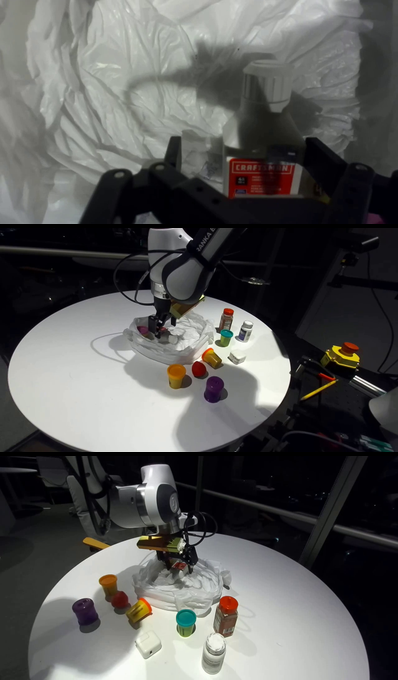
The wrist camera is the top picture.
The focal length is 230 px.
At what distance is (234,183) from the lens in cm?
16.3

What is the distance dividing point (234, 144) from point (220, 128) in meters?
0.034

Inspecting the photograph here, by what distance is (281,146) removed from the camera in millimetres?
148

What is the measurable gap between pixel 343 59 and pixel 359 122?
0.169 feet

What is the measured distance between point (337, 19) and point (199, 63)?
0.302 ft

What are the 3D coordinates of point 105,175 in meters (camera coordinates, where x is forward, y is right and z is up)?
(0.107, -0.044, -0.029)

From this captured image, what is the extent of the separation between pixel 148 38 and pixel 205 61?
0.144 ft

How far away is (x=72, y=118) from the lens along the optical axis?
0.191m

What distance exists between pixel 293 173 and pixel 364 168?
4.7cm

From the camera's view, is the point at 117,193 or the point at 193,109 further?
the point at 193,109

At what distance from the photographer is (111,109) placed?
0.190 meters

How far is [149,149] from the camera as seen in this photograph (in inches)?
8.02

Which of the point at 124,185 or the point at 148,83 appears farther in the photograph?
the point at 148,83

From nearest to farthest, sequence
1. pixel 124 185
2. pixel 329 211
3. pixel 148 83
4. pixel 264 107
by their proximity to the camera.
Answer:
pixel 329 211 → pixel 124 185 → pixel 264 107 → pixel 148 83

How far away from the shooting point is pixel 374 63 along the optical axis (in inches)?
5.94

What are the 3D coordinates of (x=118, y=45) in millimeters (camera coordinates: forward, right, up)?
(167, -59, 50)

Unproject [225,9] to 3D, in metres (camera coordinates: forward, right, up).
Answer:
(0.150, 0.017, 0.068)

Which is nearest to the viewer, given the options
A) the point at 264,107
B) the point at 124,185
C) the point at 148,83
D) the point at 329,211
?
the point at 329,211

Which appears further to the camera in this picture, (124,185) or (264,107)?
(264,107)

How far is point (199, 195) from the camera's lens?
0.087 meters

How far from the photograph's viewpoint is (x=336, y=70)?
157 millimetres

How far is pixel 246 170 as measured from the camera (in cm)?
15.7

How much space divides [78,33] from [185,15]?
0.253 feet
